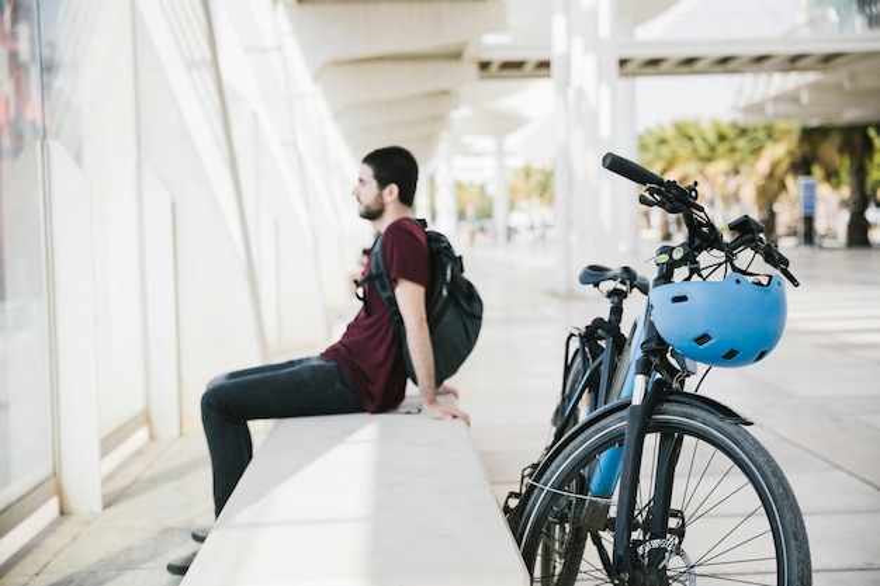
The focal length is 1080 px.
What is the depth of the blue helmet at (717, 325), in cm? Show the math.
Edges: (651, 319), (786, 319)
Actual size ≈ 31.4 cm
Apparent size = 786 - 651 = 135 px
Distance from the camera = focal length × actual size / apparent size = 1080 × 31.4 / 135 = 251.2 cm
